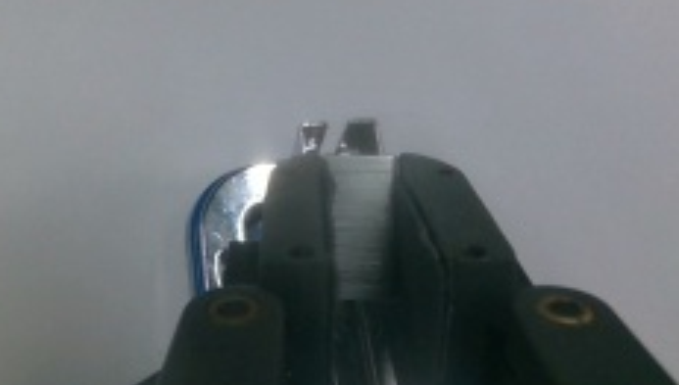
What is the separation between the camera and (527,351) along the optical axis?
64 millimetres

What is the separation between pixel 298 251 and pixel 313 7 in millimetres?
115

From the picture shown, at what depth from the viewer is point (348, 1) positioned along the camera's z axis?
177mm

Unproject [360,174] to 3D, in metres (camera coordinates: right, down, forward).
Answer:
(0.003, -0.003, 0.098)

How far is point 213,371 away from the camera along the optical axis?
5.9 cm

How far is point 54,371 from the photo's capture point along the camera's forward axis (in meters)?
0.130

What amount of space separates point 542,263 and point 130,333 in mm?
96

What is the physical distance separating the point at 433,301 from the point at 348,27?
113 mm

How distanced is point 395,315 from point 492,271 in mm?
23

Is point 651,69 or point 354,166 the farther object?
point 651,69

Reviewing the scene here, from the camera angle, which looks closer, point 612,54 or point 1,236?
point 1,236

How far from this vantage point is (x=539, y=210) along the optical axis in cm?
16.2

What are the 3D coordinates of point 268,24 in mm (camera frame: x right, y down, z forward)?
(-19, -45, 171)

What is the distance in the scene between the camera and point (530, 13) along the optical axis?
0.186 meters

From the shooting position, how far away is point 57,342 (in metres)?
0.132

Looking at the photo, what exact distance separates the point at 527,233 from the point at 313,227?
0.093 m

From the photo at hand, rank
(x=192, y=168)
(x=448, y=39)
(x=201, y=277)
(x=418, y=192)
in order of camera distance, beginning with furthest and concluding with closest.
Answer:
(x=448, y=39) → (x=192, y=168) → (x=201, y=277) → (x=418, y=192)

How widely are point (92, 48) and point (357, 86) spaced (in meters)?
0.069

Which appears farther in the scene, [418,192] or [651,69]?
[651,69]

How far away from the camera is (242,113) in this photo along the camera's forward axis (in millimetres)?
159

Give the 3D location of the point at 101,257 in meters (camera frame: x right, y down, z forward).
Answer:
(-0.053, 0.014, 0.141)

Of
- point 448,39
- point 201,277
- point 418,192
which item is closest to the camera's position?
point 418,192

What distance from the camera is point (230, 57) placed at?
16.5 centimetres
